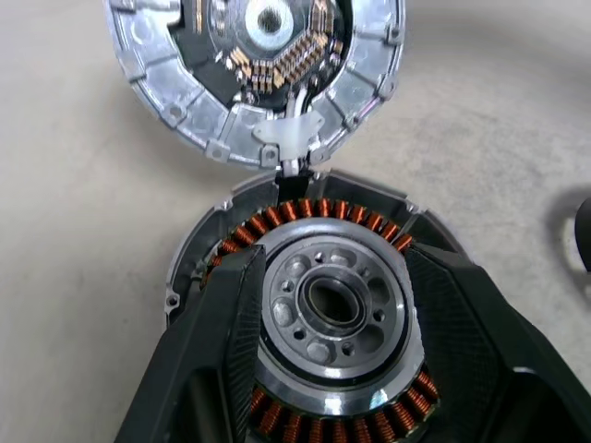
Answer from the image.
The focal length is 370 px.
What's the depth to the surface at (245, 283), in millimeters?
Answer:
85 millimetres
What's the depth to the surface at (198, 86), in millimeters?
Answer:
109 millimetres
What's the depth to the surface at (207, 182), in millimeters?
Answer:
148 millimetres
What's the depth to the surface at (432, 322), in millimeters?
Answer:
86 millimetres
